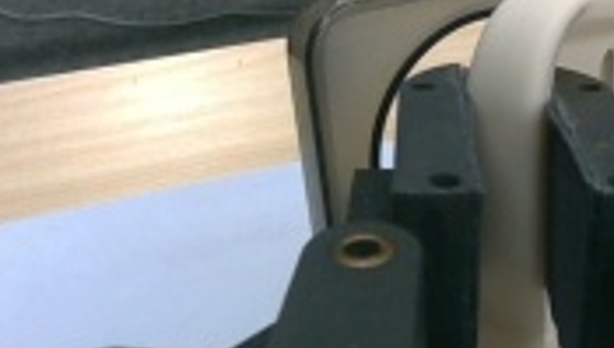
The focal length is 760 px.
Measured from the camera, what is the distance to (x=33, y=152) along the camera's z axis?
33.1cm

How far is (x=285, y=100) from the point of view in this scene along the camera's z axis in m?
0.351

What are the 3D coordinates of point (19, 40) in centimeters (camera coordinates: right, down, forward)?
(-48.7, -23.4, 139.0)

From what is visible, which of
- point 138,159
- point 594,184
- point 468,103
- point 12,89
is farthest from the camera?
point 12,89

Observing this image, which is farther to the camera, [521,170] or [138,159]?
[138,159]

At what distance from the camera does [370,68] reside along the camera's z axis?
127 millimetres

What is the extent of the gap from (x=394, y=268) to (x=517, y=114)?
35 mm

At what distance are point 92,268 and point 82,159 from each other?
2.78 inches

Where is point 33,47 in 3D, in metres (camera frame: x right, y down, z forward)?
(-0.459, -0.220, 1.377)

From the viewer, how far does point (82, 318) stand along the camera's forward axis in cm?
25.9

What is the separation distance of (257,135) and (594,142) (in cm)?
25.7

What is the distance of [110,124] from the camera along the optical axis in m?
0.341

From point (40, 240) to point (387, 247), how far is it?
0.228 m

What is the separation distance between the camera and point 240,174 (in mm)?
296

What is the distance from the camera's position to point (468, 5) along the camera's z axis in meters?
0.123

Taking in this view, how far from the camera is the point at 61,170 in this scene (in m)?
0.324

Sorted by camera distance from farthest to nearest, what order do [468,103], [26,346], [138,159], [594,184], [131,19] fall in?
[131,19] → [138,159] → [26,346] → [468,103] → [594,184]

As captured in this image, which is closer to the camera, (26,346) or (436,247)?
(436,247)

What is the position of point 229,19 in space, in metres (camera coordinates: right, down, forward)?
(-0.139, -0.286, 1.429)

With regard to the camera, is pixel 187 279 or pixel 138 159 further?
pixel 138 159

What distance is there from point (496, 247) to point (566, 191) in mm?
16

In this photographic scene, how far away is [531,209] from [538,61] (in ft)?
0.063

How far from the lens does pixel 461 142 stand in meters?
0.087
